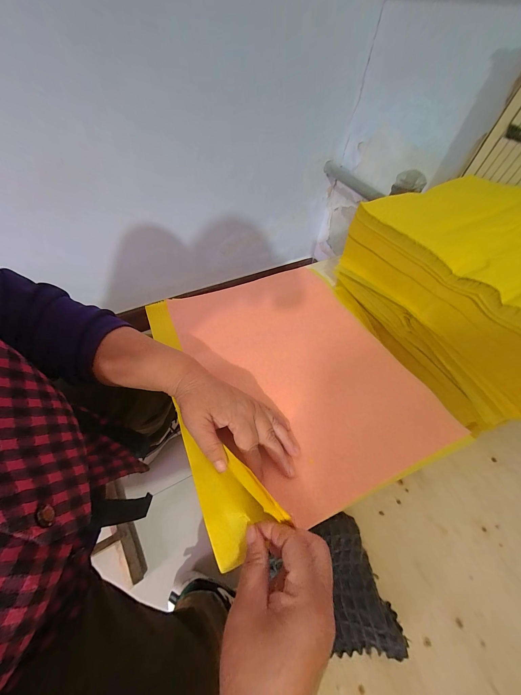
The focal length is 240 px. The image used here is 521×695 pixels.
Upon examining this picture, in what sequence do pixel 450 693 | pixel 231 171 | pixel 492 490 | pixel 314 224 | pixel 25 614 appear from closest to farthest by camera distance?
1. pixel 25 614
2. pixel 450 693
3. pixel 492 490
4. pixel 231 171
5. pixel 314 224

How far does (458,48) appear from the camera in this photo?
19.67 inches

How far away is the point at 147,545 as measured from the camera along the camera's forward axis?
0.60 metres

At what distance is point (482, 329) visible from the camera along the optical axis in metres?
0.31

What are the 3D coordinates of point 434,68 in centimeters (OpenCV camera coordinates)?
(39.2, -62.8, 54.2)

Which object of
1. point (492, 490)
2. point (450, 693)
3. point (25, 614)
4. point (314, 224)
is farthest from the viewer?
point (314, 224)

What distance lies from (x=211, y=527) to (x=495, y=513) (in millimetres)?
382

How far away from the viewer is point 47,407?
214 millimetres

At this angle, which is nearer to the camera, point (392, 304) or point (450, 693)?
point (450, 693)

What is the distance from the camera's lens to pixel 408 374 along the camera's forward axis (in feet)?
1.07

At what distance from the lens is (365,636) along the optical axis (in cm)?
24.7

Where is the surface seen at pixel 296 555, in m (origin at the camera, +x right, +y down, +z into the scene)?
(0.027, 0.153, 0.177)

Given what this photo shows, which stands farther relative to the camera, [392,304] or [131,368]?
[392,304]

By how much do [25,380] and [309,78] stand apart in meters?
0.92

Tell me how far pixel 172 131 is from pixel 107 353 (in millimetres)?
454

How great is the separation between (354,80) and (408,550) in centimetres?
116.7

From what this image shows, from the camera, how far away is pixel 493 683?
0.797 ft

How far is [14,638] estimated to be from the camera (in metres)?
0.15

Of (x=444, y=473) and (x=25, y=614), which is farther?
(x=444, y=473)

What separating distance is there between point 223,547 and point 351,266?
0.46 m

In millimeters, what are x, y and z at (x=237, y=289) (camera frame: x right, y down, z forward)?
(-41, -103, 426)

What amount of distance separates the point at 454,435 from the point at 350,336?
0.17 metres

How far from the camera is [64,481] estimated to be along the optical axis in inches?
7.67
